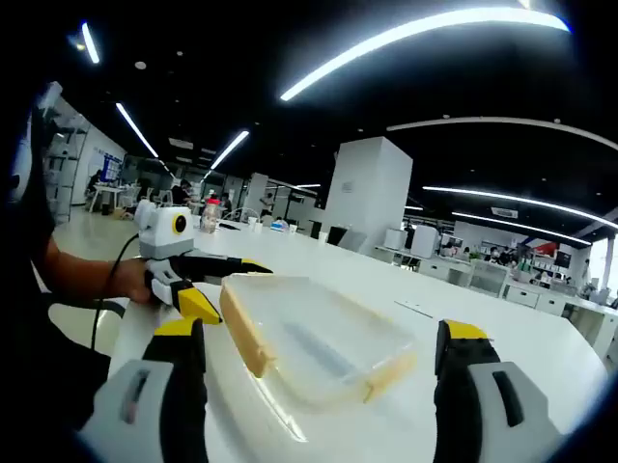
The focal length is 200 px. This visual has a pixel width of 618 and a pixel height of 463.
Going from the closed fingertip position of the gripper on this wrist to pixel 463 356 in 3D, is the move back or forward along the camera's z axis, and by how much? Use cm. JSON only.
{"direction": "back", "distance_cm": 7.0}

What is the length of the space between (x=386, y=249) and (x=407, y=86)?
2.241m

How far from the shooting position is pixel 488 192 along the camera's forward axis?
3562mm

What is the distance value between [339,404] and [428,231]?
8.759 feet

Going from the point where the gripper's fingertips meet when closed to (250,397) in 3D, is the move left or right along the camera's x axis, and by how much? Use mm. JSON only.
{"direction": "left", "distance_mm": 73}

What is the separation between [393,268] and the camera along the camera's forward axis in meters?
1.041

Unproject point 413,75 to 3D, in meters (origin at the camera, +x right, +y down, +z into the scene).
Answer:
(1.092, -1.856, 1.637)

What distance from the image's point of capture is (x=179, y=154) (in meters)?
5.033

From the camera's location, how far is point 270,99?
9.093 ft

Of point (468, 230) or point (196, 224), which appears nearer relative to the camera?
point (196, 224)

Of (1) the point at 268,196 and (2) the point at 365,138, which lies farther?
(1) the point at 268,196

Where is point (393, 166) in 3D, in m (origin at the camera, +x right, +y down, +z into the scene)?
(1.298, -1.210, 3.296)

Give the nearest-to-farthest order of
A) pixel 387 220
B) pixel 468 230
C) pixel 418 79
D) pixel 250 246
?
pixel 250 246, pixel 418 79, pixel 387 220, pixel 468 230

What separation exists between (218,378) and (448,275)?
2.500 metres

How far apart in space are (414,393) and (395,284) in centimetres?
57.2

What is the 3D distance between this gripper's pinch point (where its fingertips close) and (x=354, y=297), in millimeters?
375

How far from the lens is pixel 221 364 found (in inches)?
6.38

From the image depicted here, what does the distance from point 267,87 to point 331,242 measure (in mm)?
2699

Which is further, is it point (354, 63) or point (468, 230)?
point (468, 230)

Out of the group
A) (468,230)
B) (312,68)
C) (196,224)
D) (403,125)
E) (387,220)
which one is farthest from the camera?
(468,230)

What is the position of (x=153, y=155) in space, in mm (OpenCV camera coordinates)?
(-5447, -2588, 4599)

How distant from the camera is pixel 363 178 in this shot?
3289 millimetres

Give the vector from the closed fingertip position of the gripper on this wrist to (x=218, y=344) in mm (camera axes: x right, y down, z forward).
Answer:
(-130, 74, 65)

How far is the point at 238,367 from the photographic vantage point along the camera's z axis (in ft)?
0.548

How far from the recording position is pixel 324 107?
282.3 centimetres

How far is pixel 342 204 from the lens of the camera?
3.587 meters

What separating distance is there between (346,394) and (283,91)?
126.73 inches
